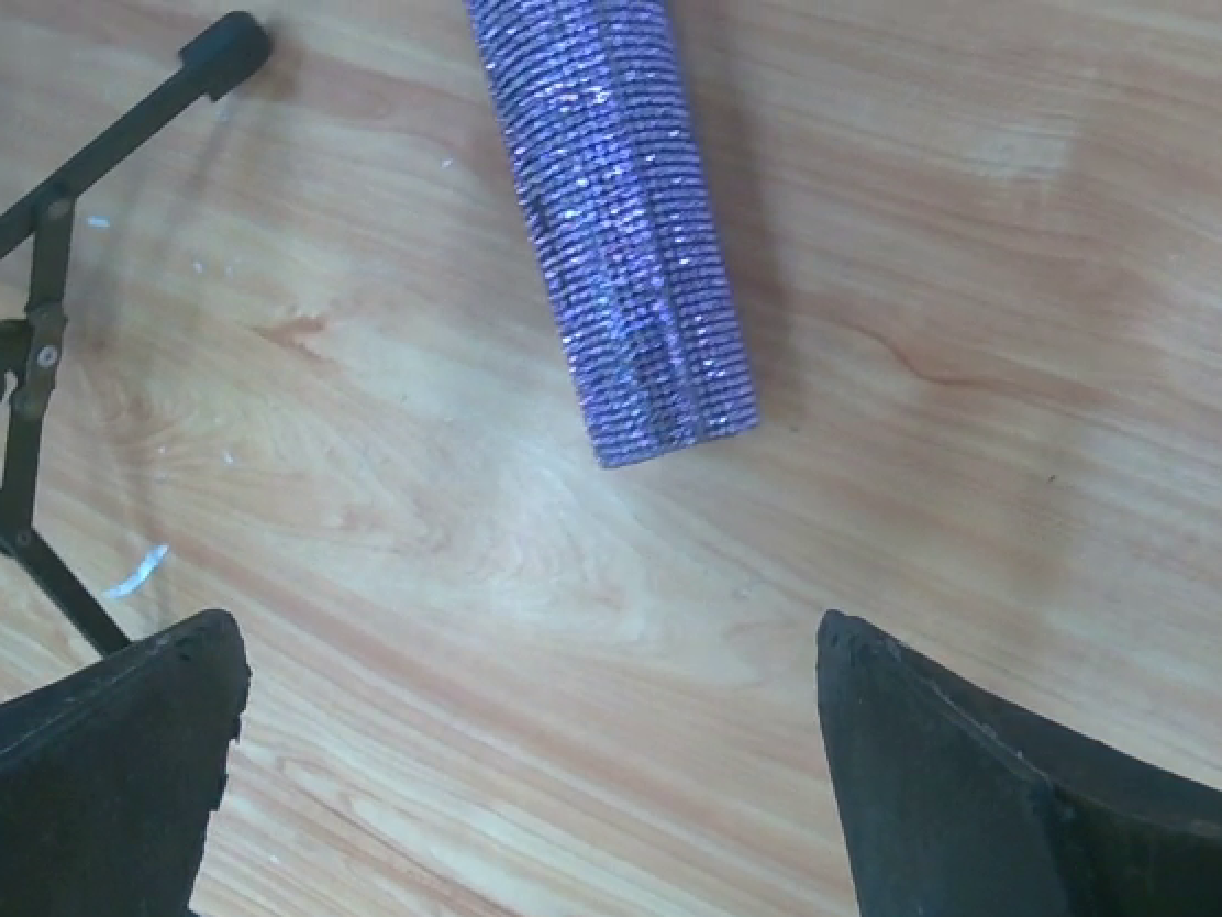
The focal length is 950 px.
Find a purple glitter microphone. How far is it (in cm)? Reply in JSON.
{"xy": [576, 53], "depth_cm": 17.8}
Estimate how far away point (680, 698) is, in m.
0.236
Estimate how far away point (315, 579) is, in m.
0.271
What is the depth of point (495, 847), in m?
0.268
